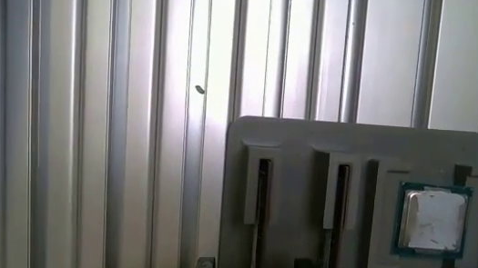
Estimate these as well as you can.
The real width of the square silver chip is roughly 32 mm.
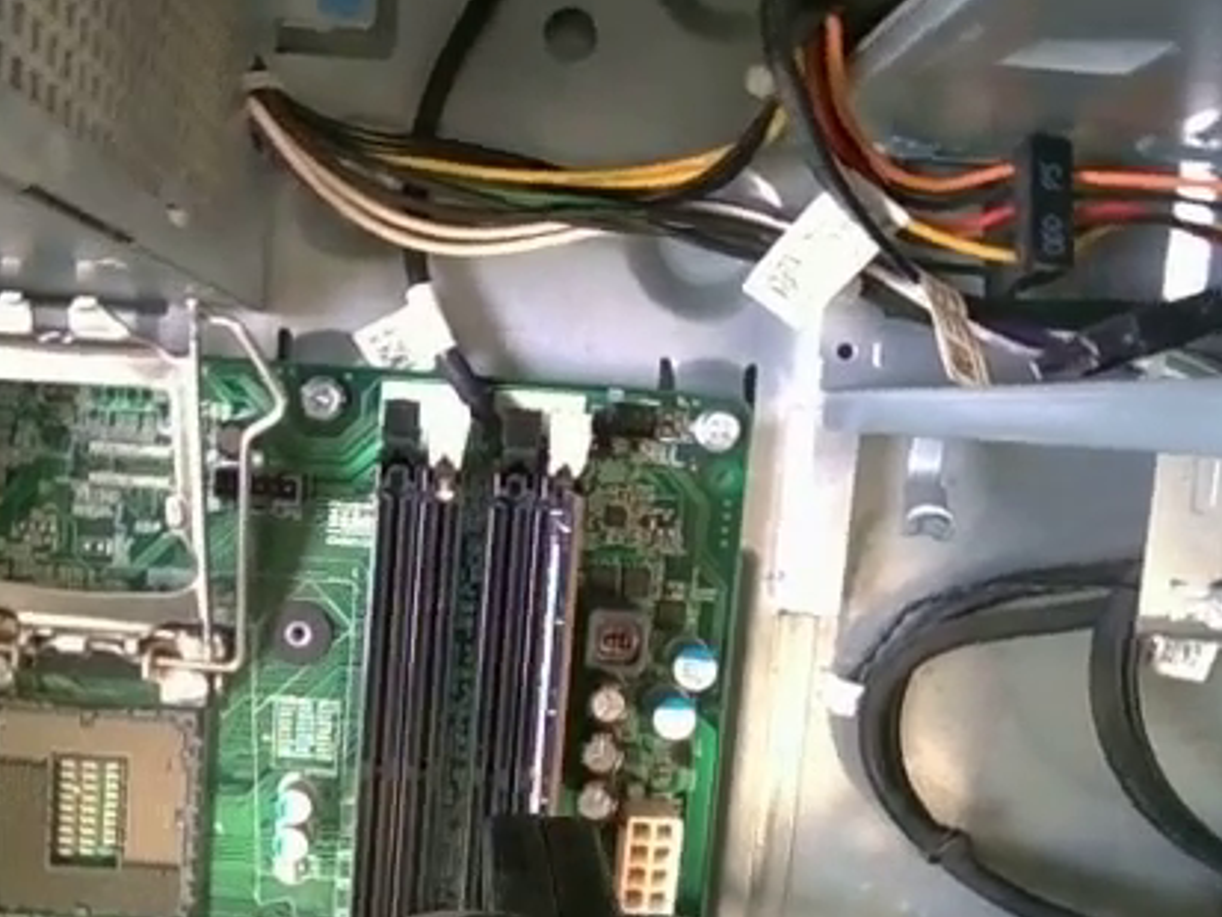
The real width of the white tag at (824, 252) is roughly 13 mm.
